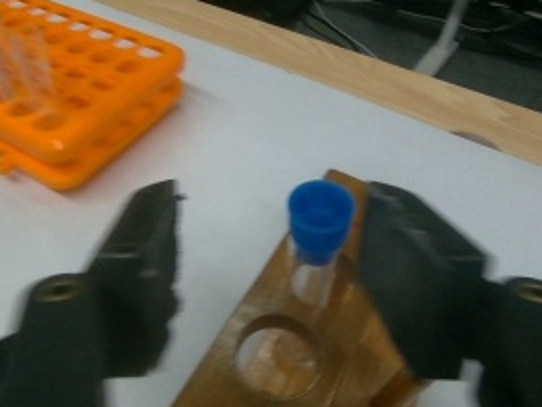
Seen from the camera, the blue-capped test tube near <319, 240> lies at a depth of eleven centimetres.
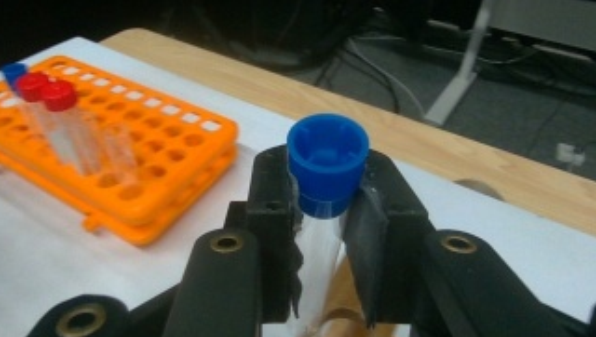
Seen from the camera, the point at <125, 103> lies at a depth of thirty-six centimetres.
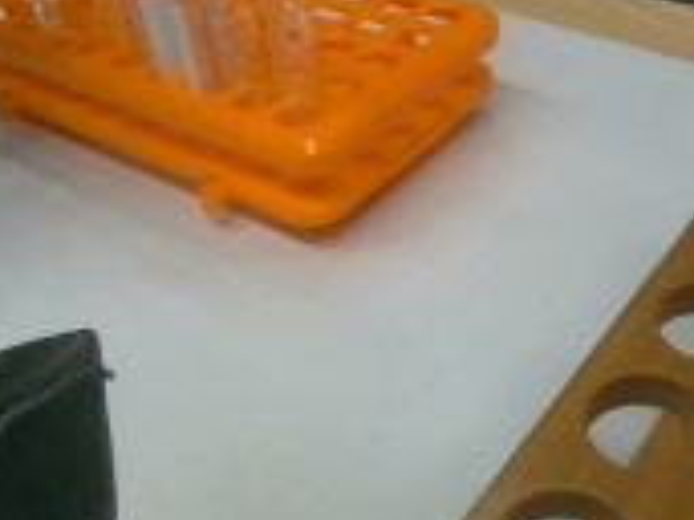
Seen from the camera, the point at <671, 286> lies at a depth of eighteen centimetres.
